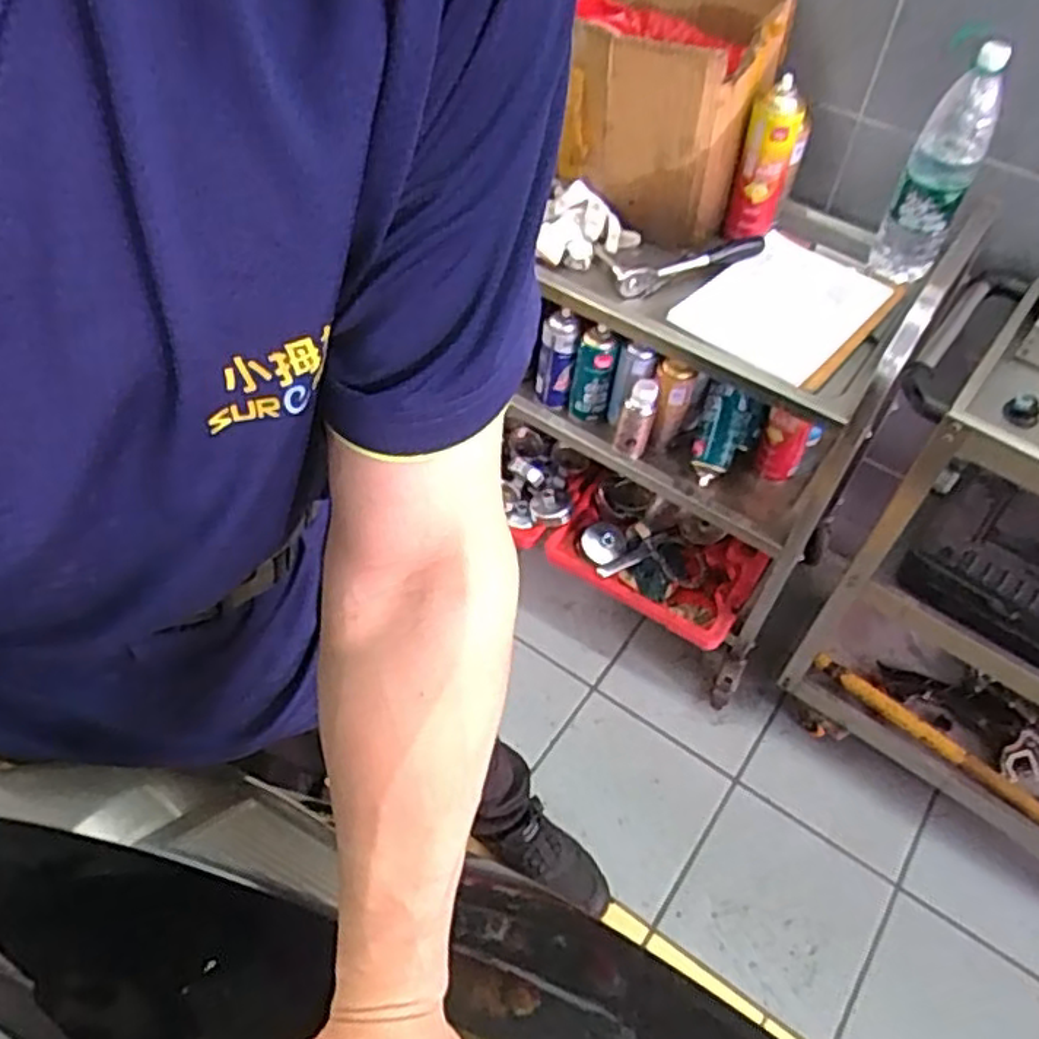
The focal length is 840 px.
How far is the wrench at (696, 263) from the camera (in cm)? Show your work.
Edges: (602, 262), (766, 240)
Actual size across the view ~ 24.3 cm
Apparent size = sqrt((766 - 602)**2 + (262 - 240)**2) = 165 px
Distance = focal length * actual size / apparent size = 840 * 24.3 / 165 = 123.7 cm
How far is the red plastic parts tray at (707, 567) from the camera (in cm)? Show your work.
Edges: (570, 486), (757, 585)
Actual size across the view ~ 39.2 cm
Apparent size = sqrt((757 - 570)**2 + (585 - 486)**2) = 212 px
Distance = focal length * actual size / apparent size = 840 * 39.2 / 212 = 155.3 cm
